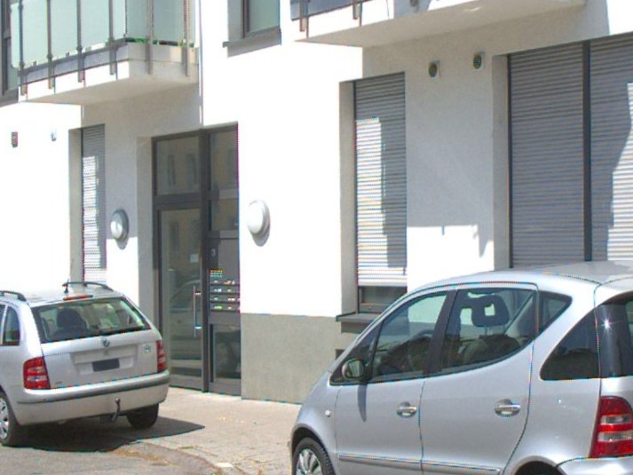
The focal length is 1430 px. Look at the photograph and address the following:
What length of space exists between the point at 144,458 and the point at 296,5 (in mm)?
4415

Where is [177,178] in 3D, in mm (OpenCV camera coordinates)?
(-1865, -740, 19227)

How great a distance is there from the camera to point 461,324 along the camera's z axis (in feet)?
27.7

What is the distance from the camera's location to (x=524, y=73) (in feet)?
43.3

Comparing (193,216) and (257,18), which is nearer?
(257,18)

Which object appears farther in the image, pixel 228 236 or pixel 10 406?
pixel 228 236

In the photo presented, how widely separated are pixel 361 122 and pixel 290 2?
168 centimetres

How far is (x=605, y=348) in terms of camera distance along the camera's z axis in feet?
23.7

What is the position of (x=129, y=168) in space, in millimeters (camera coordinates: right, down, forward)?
(-2459, -863, 18898)

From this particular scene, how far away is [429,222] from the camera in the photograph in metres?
14.0

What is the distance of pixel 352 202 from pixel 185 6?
3.63 meters

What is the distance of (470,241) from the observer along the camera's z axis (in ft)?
44.4

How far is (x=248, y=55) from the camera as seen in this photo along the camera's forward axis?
16.5 m

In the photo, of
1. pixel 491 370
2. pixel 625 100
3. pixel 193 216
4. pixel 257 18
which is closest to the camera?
pixel 491 370

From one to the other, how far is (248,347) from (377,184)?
9.03ft

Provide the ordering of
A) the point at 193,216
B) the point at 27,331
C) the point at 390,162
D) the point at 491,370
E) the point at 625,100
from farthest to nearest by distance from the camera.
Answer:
the point at 193,216, the point at 390,162, the point at 27,331, the point at 625,100, the point at 491,370

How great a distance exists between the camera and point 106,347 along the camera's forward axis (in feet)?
45.5

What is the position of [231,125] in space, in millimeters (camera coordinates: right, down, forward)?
(-1019, -1278, 17198)

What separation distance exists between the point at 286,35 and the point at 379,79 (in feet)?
4.92

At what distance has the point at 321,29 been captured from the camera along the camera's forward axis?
45.3 ft

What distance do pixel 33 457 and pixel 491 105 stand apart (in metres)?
5.24

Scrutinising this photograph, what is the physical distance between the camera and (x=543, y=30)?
1271 centimetres
